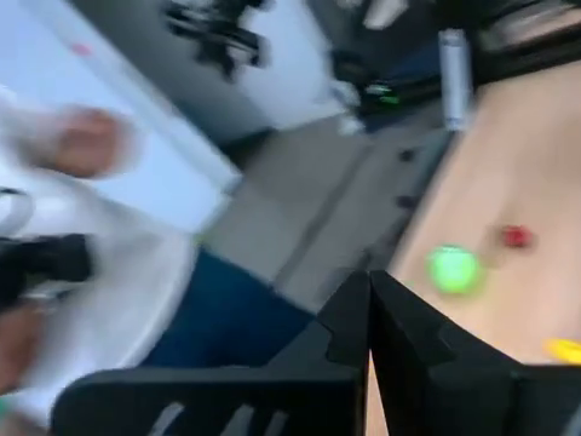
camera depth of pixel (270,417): 3.6 cm
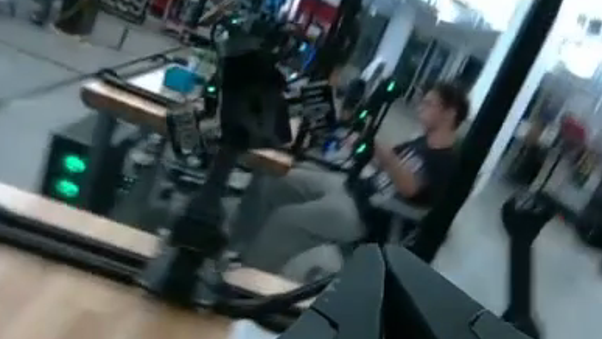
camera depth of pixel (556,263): 429.3 cm
